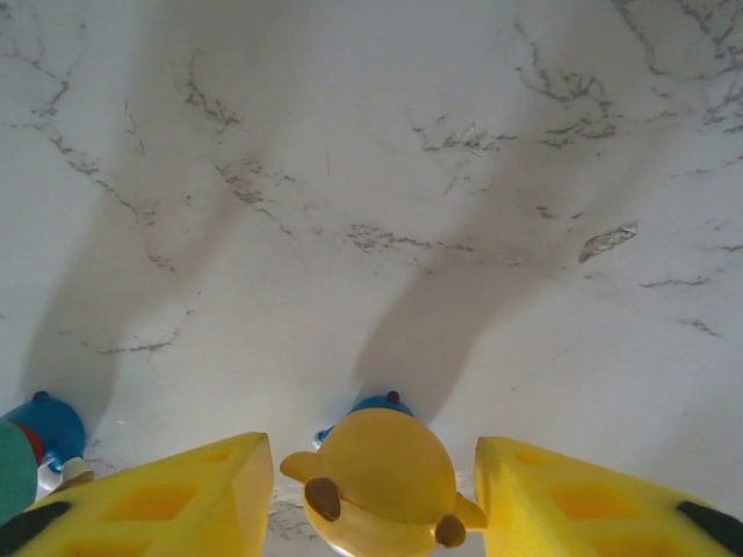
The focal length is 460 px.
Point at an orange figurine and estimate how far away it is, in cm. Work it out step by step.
Location: (383, 478)
Opposite edges: (322, 537), (444, 449)
Size in the image = sqrt((444 - 322)**2 + (537 - 449)**2) = 150 px
Real size ~ 2.7 cm
Depth = focal length * real size / size in the image = 460 * 2.7 / 150 = 8.3 cm
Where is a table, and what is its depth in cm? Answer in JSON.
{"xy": [350, 174], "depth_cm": 11.1}
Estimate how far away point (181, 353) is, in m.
0.12
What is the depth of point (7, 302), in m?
0.12
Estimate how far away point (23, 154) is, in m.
0.11
